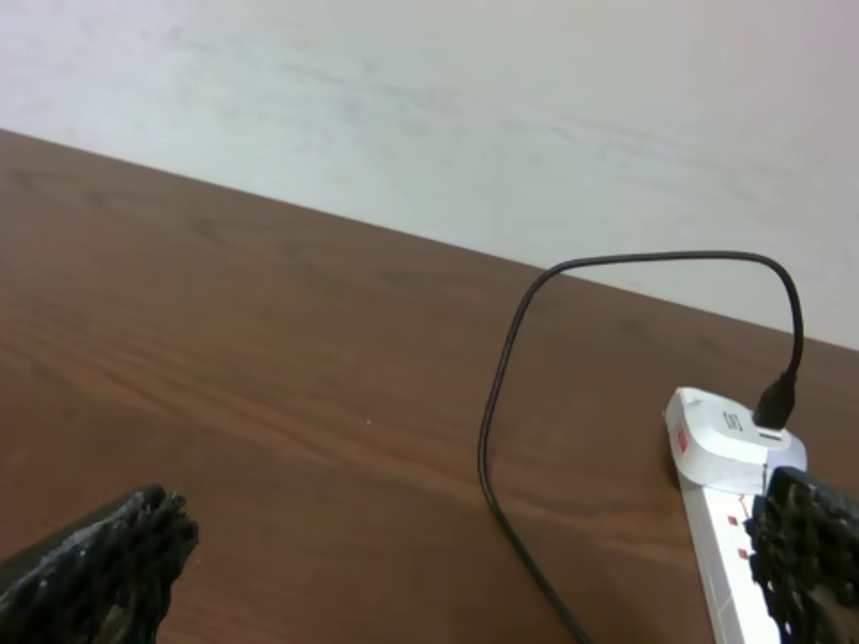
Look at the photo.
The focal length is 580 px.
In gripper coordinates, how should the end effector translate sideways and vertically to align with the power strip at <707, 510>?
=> 141 mm to the right and 162 mm down
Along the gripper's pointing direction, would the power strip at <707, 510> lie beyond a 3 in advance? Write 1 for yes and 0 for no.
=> 1
